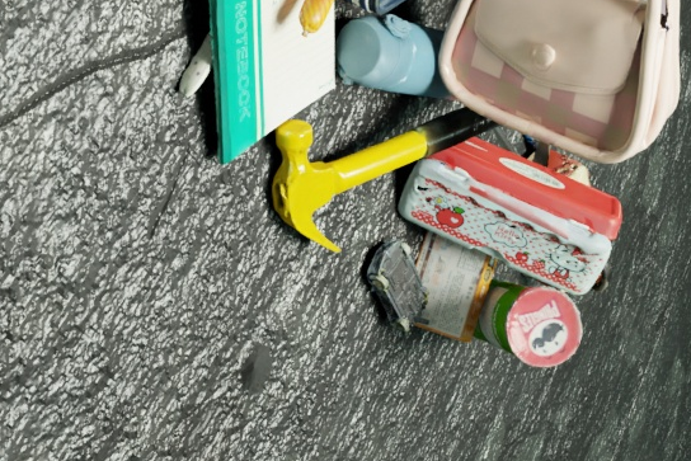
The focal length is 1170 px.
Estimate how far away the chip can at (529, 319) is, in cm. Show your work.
Opposite edges: (476, 325), (583, 325)
Physical span across the view ≈ 10.6 cm
Apparent span = 583 − 476 = 107 px
Distance = focal length × physical span / apparent span = 1170 × 10.6 / 107 = 115.9 cm
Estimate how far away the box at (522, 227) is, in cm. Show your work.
Opposite edges: (412, 169), (609, 258)
Physical span across the view ≈ 20.7 cm
Apparent span = √((609 − 412)² + (258 − 169)²) = 216 px
Distance = focal length × physical span / apparent span = 1170 × 20.7 / 216 = 112.1 cm
